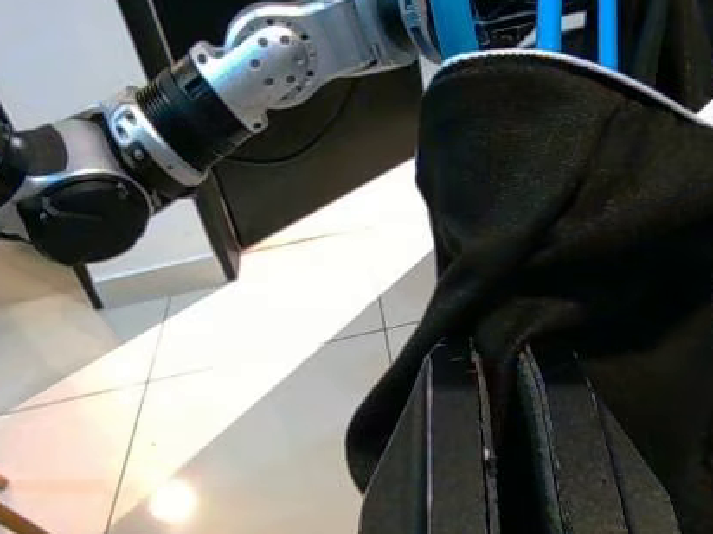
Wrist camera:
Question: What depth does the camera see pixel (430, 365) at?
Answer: 0.088 m

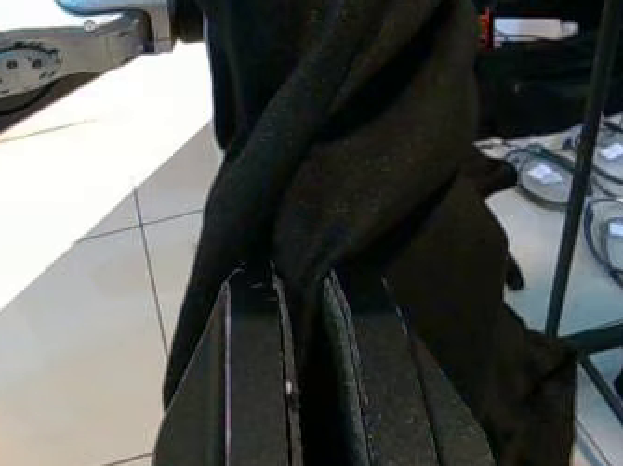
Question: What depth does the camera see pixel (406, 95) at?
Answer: 0.114 m

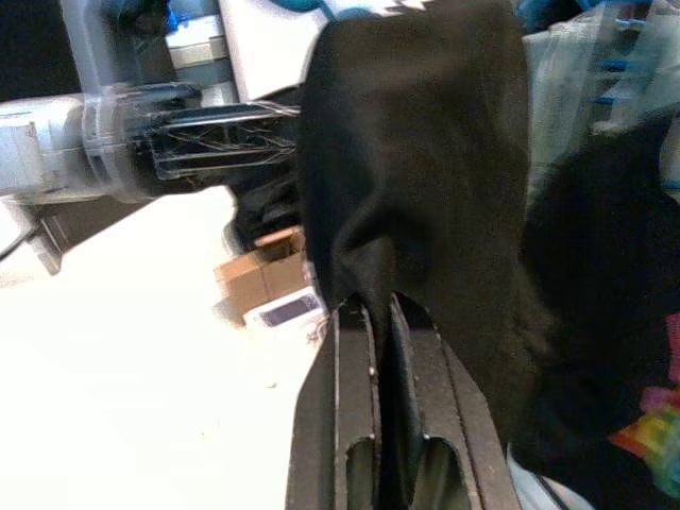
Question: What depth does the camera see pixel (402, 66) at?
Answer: 0.123 m

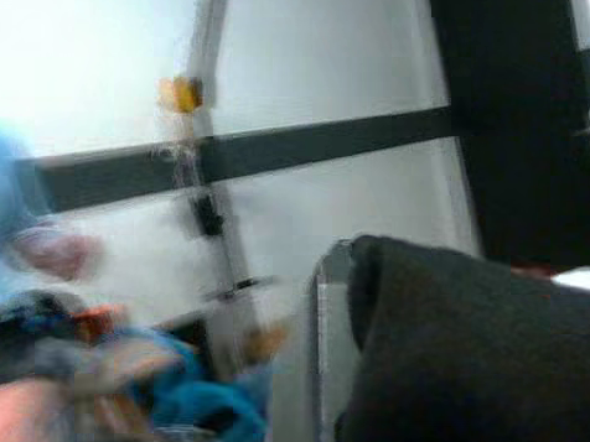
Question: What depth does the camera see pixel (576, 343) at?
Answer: 0.079 m

